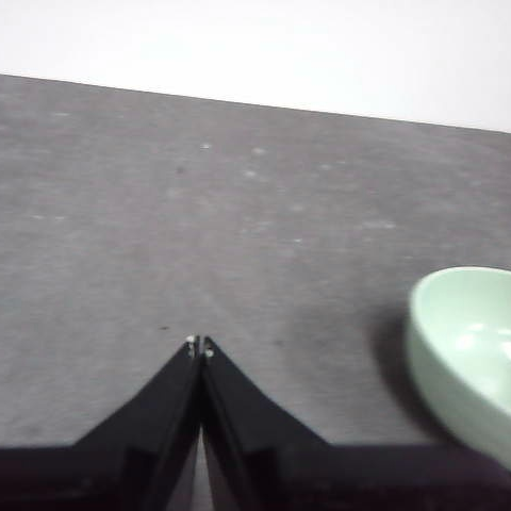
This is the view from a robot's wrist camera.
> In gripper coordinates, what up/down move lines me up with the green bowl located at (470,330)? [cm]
down: 8.1 cm
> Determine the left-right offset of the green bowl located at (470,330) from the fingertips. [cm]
right: 17.3 cm
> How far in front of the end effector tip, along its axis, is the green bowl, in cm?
15.9 cm
